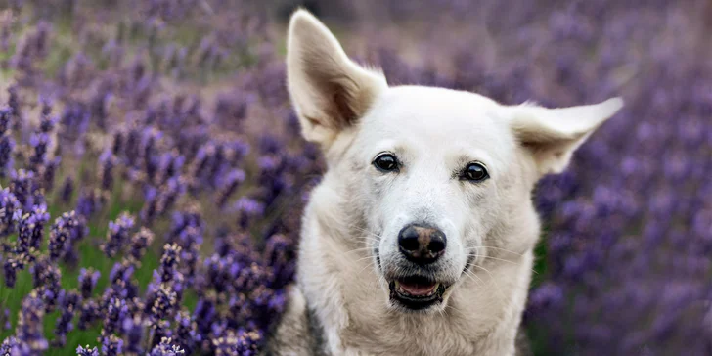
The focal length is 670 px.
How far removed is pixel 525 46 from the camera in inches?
271

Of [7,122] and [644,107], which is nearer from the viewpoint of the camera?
[7,122]

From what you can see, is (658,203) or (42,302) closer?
(42,302)

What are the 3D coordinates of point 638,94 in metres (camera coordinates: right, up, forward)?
(2.63, 0.78, 6.27)

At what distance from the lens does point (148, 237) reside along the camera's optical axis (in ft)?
8.63

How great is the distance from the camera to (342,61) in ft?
8.58

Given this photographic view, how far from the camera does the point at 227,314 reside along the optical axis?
282 centimetres

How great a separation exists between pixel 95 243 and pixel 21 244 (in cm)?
95

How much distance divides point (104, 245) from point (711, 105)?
16.8 ft

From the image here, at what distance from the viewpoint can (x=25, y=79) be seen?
3.55m

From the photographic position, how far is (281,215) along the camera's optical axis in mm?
3818

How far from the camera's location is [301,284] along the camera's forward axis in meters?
2.77

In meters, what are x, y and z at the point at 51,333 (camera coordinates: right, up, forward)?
(-1.18, -0.60, 2.61)

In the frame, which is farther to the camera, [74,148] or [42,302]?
[74,148]

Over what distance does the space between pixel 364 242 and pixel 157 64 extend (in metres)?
2.79

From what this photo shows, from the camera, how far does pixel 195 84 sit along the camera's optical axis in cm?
490

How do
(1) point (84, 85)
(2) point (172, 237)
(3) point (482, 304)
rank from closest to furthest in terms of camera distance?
(3) point (482, 304)
(2) point (172, 237)
(1) point (84, 85)

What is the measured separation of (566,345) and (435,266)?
2.33m

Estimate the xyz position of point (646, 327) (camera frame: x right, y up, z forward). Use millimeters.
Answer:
(1911, -980, 4422)

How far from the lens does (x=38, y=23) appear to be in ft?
12.8

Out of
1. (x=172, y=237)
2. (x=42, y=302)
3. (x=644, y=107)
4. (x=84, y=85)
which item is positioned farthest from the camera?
(x=644, y=107)

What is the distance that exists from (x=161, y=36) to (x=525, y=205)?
10.5ft

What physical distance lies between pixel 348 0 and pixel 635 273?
6.19m
